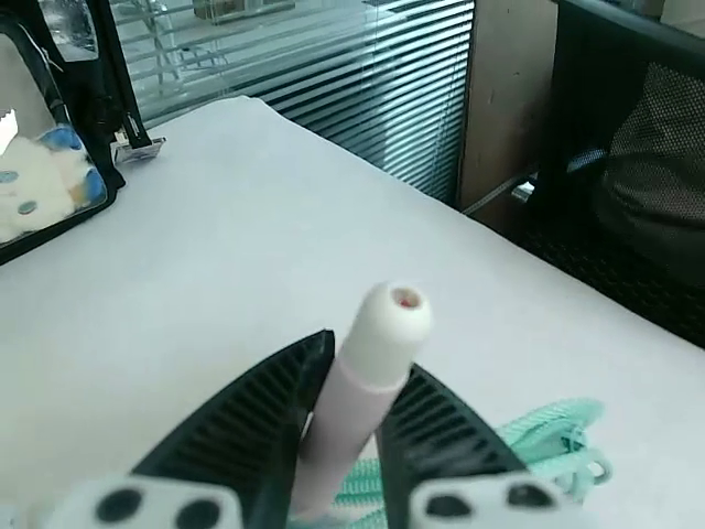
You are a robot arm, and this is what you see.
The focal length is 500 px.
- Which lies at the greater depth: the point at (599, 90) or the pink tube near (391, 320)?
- I think the point at (599, 90).
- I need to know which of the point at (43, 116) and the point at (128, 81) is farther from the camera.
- the point at (128, 81)
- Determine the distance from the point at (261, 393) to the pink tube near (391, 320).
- Estimated: 1.3 inches.
